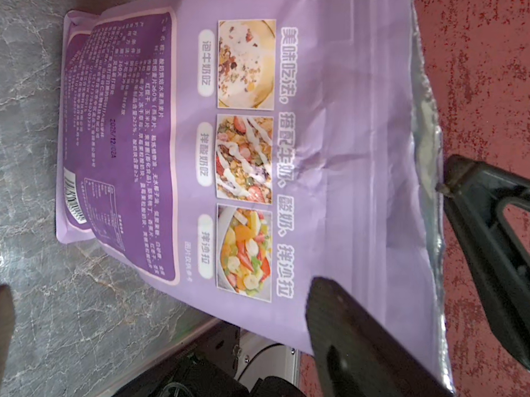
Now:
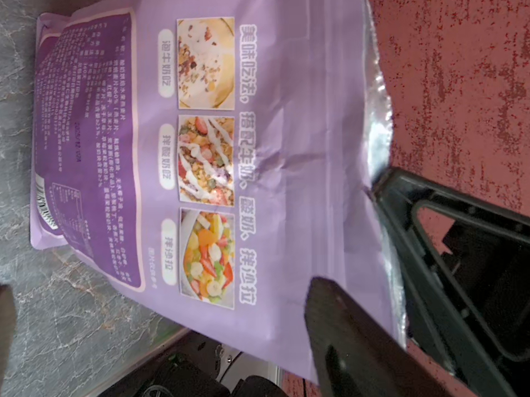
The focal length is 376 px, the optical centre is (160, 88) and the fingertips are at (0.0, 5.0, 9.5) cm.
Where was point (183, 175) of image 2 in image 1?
[221, 173]
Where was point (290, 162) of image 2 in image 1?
[331, 162]
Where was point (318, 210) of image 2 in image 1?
[360, 208]
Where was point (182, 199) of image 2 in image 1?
[219, 196]
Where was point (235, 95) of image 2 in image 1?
[274, 95]
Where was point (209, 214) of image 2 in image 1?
[246, 211]
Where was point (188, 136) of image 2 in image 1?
[226, 135]
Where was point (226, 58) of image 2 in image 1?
[267, 59]
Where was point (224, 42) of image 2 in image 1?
[265, 44]
